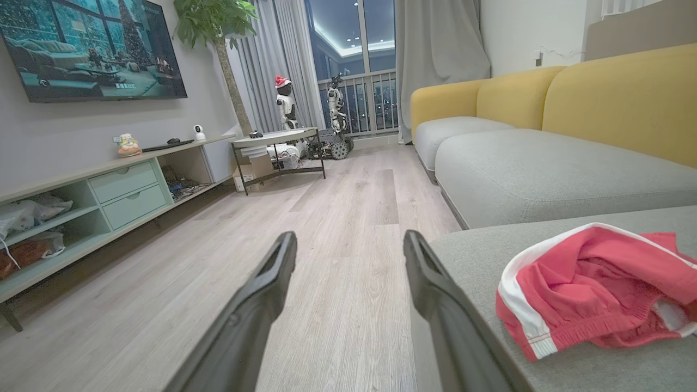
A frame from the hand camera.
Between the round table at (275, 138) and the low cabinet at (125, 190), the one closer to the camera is the low cabinet.
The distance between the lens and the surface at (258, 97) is 11.4 feet.
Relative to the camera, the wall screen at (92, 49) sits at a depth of 5.2 feet.
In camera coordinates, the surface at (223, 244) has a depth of 4.8 feet.
